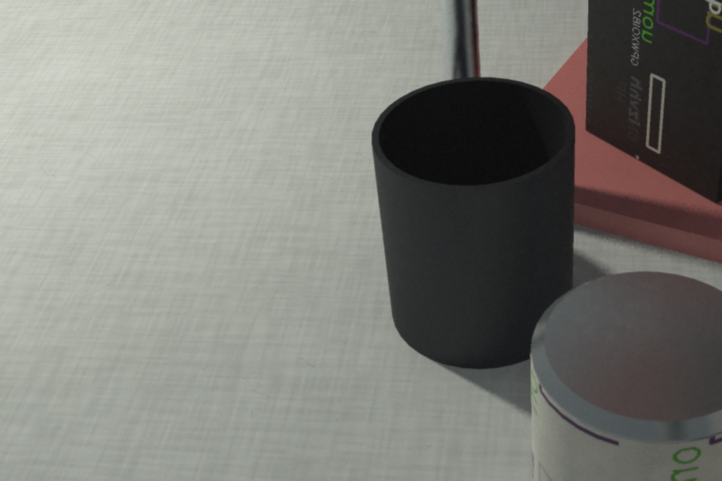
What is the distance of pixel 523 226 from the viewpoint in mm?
455

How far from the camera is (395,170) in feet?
1.495

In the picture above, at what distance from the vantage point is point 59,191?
2.114 ft

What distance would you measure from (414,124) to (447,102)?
0.018 m

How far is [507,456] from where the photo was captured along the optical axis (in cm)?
46.1

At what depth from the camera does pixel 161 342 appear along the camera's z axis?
537 millimetres

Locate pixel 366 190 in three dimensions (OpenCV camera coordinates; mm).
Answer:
(3, -27, 614)

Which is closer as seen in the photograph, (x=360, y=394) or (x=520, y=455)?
(x=520, y=455)

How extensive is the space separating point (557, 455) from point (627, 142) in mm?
271

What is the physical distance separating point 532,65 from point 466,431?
29.8 centimetres

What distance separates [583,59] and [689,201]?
0.146m

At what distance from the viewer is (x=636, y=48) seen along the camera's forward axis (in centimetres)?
55.0

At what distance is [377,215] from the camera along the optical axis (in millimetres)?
596

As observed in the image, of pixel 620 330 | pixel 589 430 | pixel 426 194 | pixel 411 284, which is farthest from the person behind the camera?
pixel 411 284

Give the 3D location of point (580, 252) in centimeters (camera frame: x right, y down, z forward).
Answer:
(10.8, 0.6, 55.6)

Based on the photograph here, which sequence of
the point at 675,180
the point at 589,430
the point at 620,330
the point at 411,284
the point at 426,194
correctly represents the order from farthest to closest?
the point at 675,180, the point at 411,284, the point at 426,194, the point at 620,330, the point at 589,430

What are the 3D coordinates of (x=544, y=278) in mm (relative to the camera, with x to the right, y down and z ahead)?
(77, 16, 479)

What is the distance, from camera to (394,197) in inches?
18.25

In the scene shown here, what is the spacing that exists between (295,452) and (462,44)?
205 millimetres

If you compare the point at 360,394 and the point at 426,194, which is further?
the point at 360,394

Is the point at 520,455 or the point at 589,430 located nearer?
the point at 589,430

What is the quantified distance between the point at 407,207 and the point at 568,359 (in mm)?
130

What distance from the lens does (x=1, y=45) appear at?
2.600 ft
